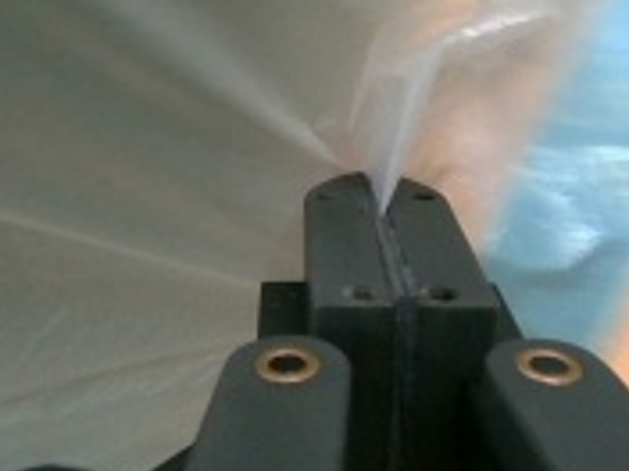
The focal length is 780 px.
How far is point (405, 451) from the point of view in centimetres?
8.3

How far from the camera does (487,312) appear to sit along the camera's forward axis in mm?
79

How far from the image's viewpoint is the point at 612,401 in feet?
0.222

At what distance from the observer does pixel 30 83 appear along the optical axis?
16.0 cm

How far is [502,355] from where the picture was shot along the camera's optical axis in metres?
0.075

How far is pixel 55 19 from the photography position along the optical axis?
0.154 metres

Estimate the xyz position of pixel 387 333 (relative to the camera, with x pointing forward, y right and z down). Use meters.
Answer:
(0.080, 0.007, 0.010)

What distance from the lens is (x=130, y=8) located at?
156mm

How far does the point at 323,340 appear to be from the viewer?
7.6cm

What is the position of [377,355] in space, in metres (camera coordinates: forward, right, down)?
(0.080, 0.006, 0.012)

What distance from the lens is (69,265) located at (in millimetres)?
178

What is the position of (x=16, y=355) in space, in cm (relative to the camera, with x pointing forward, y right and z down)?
(18.1, -6.9, 2.8)
